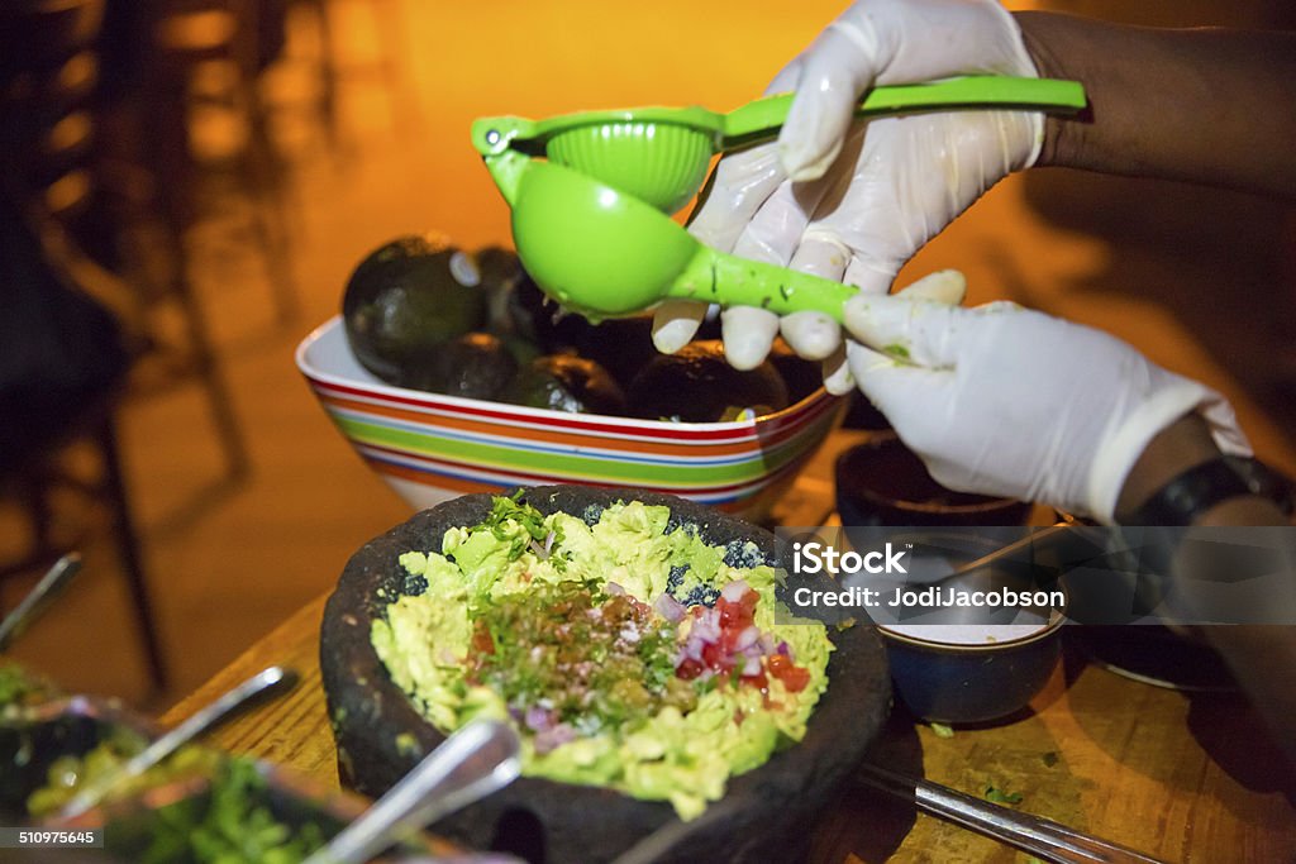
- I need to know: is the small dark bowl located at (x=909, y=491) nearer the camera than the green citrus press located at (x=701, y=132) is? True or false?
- False.
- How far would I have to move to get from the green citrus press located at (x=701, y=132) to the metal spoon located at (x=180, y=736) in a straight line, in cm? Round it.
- 28 cm or so.
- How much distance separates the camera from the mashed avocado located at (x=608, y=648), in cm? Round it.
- It's 61 cm away.
